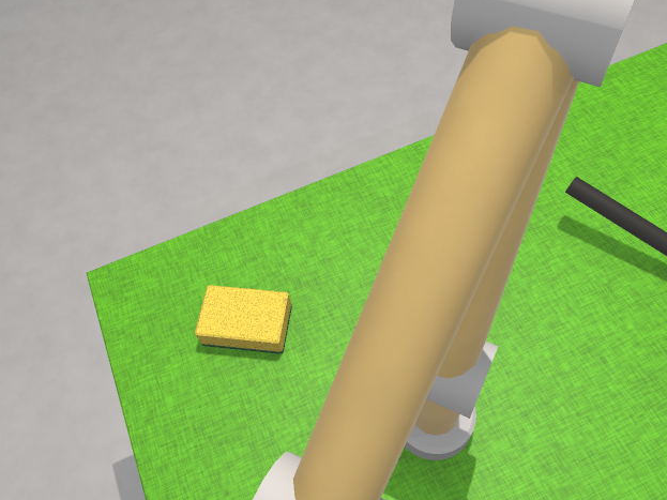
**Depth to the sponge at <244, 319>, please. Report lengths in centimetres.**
Its depth is about 70.1 cm.

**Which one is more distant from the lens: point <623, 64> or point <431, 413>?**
That would be point <623, 64>.

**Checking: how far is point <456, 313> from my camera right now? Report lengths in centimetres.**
I'd estimate 30.0 cm.

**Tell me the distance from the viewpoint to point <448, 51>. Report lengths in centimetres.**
Maybe 177.3 cm.

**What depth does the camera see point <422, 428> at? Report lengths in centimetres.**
That's 61.9 cm.

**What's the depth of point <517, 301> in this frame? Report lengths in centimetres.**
Point <517, 301> sits about 72.5 cm away.

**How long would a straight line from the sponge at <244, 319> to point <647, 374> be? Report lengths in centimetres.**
43.3 cm

